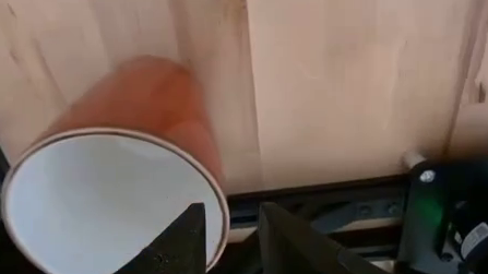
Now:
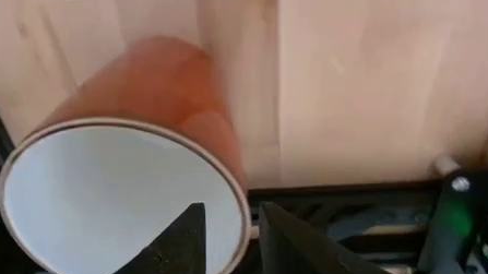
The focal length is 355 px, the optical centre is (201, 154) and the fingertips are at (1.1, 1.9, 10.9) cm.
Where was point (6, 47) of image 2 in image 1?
out of view
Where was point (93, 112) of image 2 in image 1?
[86, 124]
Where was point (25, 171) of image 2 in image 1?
[26, 181]
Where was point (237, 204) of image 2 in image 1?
[219, 207]
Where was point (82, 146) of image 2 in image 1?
[77, 155]
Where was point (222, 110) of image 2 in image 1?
[203, 119]
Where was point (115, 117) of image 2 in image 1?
[106, 126]
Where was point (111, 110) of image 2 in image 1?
[103, 121]
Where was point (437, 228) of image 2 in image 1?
[411, 220]
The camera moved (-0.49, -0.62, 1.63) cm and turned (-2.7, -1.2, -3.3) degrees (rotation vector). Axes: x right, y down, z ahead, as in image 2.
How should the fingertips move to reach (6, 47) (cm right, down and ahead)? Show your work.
In image 1: out of view, so can't triangulate
Depth by eye ≈ 21.6 cm
Right of the camera ≈ -12.0 cm
Down from the camera ≈ -6.6 cm
From the fingertips = (right, down, depth) - fingertips = (-12.0, -6.6, 21.6) - (1.1, 1.9, 10.9) = (-13.1, -8.5, 10.7) cm
Is that point where the fingertips would close? no
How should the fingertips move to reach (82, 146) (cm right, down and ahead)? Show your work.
In image 1: (77, 155)
Lens distortion: small
With the camera's turn undone = (77, 155) rotated by (2.7, 1.2, 3.3) degrees = (86, 131)
Disparity in y = 131 - 146 = -15 px
Pixels from centre = 131 - 154 = -23 px
Depth = (focal length * move down - pixels from centre * move ahead) / disparity = (355 * (-0.62) - (-23) * 1.63) / (-15) = (-220.1 - (-37.49)) / (-15) = -182.61 / (-15) = 12.2 cm
Right of the camera = (x - centre x) * depth / focal length = (82 - 201) * 12.2 / 355 = -4.1 cm
Down from the camera = (y - centre y) * depth / focal length = (146 - 154) * 12.2 / 355 = -0.3 cm
From the fingertips = (right, down, depth) - fingertips = (-4.1, -0.3, 12.2) - (1.1, 1.9, 10.9) = (-5.2, -2.2, 1.3) cm
Is that point where the fingertips would close? no
